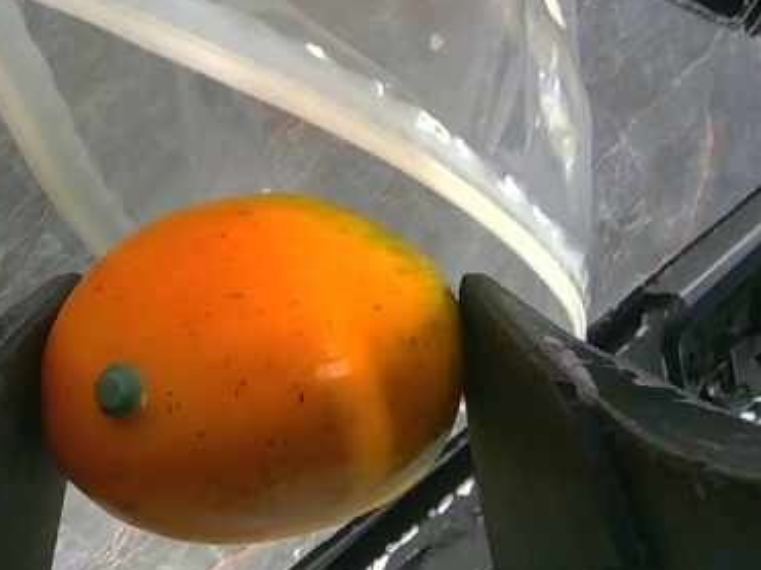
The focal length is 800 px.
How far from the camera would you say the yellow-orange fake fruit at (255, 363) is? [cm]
10.4 centimetres.

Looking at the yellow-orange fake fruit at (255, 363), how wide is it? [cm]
6.1 centimetres or so.

